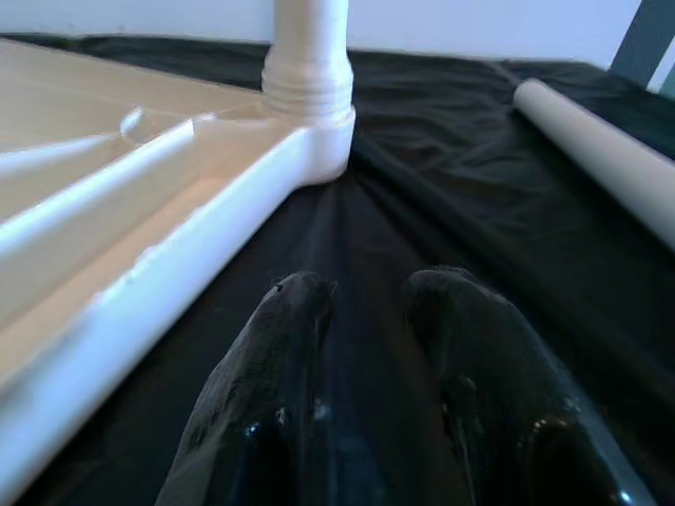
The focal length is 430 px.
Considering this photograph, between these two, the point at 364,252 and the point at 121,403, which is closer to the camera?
the point at 121,403

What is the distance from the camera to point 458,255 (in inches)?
7.88

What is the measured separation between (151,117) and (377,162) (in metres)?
0.13

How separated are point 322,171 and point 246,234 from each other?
2.76 inches

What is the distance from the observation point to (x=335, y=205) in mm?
227

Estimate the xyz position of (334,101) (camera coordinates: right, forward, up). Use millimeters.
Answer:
(-2, 223, 76)

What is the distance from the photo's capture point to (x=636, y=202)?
22.4 centimetres

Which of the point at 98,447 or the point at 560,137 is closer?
the point at 98,447

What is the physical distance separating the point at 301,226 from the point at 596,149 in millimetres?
185

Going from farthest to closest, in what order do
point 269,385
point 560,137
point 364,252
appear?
point 560,137, point 364,252, point 269,385

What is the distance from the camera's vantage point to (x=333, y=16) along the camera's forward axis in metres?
0.20

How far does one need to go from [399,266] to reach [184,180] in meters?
0.11

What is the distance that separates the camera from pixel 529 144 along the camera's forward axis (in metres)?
0.31

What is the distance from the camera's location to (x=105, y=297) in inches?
4.32

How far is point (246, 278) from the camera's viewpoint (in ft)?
0.57

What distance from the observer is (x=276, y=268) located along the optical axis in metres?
0.18

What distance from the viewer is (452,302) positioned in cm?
7.8

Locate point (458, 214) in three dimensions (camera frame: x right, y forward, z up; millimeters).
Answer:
(62, 220, 17)

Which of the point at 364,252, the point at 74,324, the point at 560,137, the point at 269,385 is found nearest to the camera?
the point at 269,385

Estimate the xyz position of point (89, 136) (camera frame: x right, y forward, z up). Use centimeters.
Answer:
(-11.6, 19.8, 5.2)

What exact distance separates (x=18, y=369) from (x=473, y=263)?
16.9 centimetres

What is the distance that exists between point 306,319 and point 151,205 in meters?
0.14

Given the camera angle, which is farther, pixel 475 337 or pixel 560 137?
pixel 560 137
